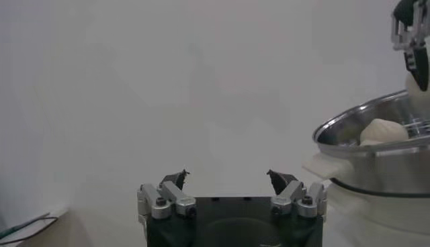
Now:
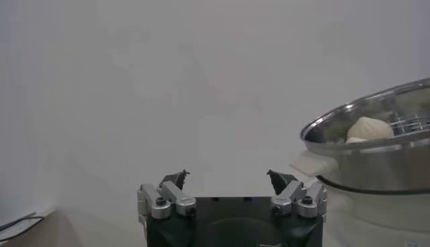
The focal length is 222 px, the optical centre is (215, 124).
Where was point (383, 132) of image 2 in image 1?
[398, 134]
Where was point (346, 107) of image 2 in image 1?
[359, 108]
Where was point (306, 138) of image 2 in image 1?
[318, 140]
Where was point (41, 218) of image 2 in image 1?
[55, 218]
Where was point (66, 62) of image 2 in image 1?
[79, 66]
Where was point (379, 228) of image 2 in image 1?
[396, 232]
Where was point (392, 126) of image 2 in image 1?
[406, 128]
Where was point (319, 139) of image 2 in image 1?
[332, 141]
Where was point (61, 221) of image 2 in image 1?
[73, 222]
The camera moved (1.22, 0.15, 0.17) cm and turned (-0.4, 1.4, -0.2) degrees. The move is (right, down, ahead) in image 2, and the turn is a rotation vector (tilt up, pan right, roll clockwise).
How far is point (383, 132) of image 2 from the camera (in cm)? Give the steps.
In image 1: (398, 134)
Lens distortion: small
With the camera's turn undone = (398, 134) rotated by (0.4, -1.4, 0.2) degrees = (389, 133)
Parallax in x = 389 - 383 = 6 px, too small to triangulate
Depth by eye ≈ 40.3 cm
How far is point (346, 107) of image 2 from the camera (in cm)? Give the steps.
In image 1: (359, 108)
Lens distortion: small
With the camera's turn undone = (359, 108) rotated by (0.4, -1.4, 0.2) degrees = (352, 107)
Parallax in x = 352 - 346 = 6 px, too small to triangulate
Depth by eye ≈ 48.2 cm
